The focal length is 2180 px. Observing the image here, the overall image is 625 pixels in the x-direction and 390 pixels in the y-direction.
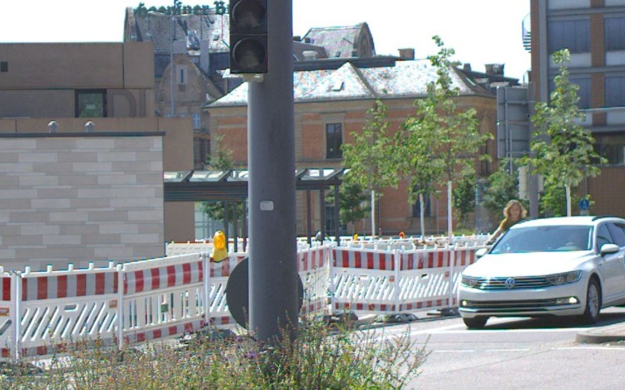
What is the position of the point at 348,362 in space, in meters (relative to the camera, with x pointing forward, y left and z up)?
(15.08, -0.25, -1.15)

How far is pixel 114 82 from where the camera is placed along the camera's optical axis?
2809 inches

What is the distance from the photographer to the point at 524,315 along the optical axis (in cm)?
2898

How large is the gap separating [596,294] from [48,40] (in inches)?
1743

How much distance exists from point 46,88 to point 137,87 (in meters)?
2.97

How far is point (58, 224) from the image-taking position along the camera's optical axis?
33.3m

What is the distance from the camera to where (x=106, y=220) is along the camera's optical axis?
33408 millimetres

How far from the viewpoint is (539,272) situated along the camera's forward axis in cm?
2906

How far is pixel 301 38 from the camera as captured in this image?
15.2 meters

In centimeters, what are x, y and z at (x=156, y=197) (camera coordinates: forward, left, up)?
(3356, 241, -4)

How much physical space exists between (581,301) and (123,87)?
4410cm

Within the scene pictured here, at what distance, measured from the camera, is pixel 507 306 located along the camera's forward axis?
95.5ft

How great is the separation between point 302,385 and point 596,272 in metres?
14.9

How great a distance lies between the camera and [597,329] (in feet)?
92.5

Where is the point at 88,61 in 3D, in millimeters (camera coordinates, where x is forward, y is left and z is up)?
(71212, 7320, 4335)

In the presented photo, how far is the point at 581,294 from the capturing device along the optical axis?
2886cm
